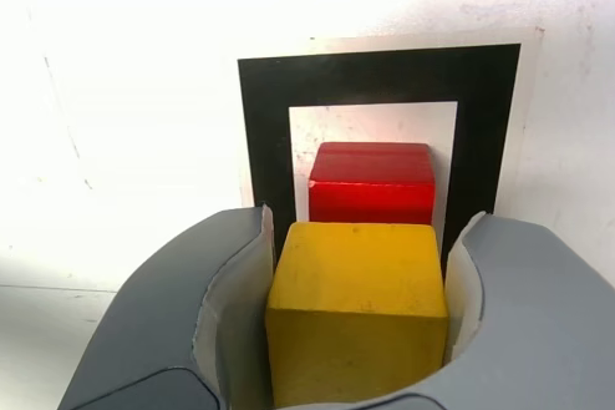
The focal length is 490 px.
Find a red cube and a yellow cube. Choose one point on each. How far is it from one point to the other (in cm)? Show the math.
Red cube: at (371, 183), depth: about 15.4 cm
Yellow cube: at (357, 305), depth: about 10.9 cm
Offset in the image plane: about 3.6 cm
Depth offset = 15.4 - 10.9 = 4.5 cm
Total distance = sqrt(offset in the image plane^2 + depth offset^2) = sqrt(3.6^2 + 4.5^2) = 5.8 cm
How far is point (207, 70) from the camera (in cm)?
18.4
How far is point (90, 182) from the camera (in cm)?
22.0
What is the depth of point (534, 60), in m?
0.161
